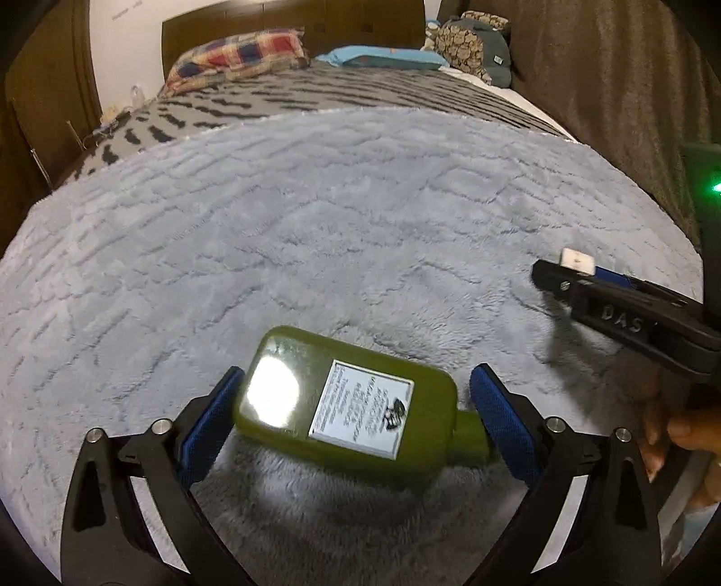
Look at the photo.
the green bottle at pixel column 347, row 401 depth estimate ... 9.2 centimeters
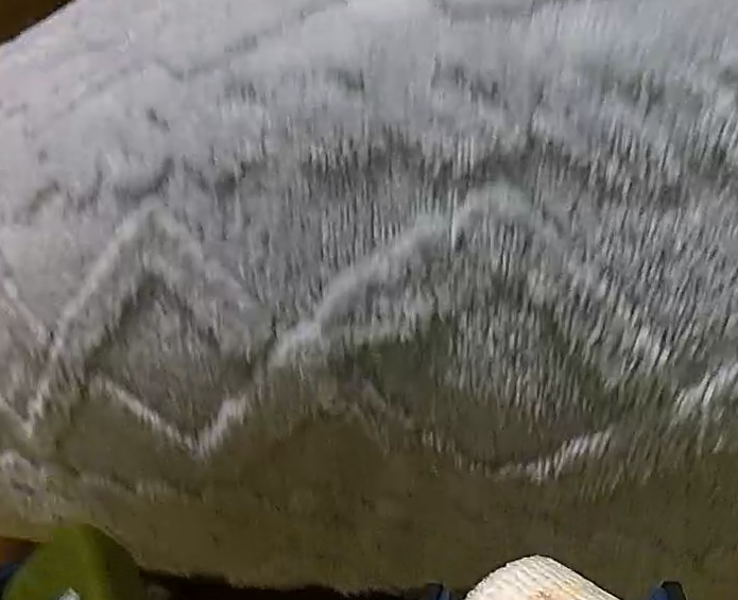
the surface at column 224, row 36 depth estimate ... 21.9 centimeters
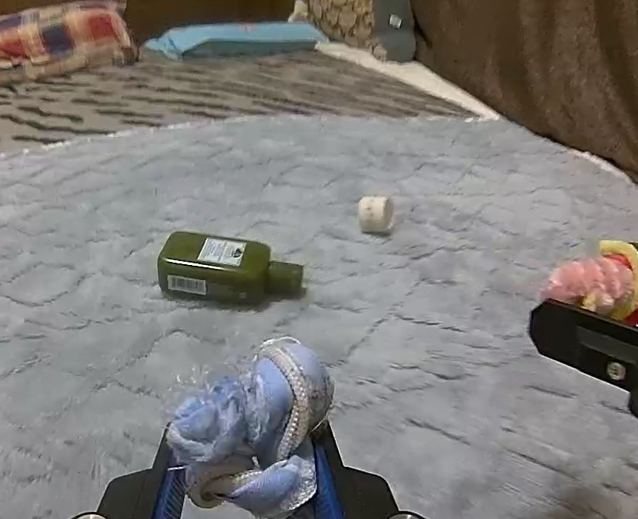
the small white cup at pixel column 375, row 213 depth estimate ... 44.3 centimeters
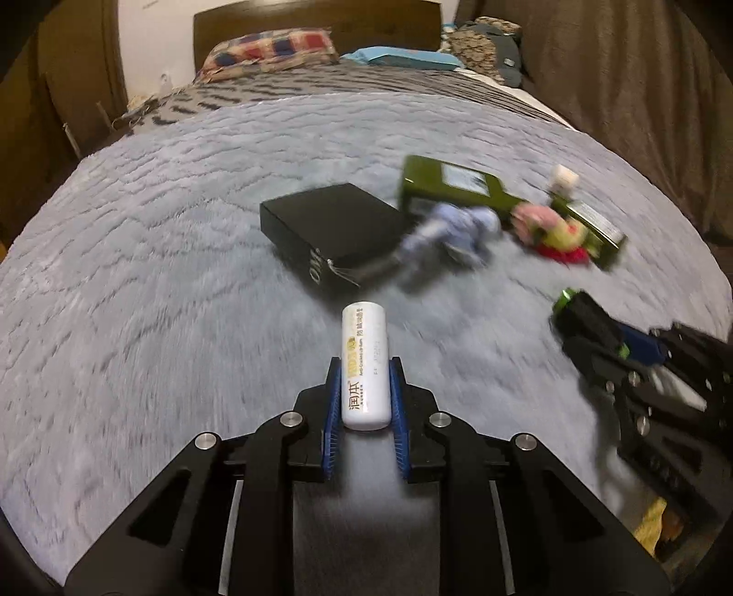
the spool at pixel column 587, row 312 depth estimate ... 11.9 centimeters
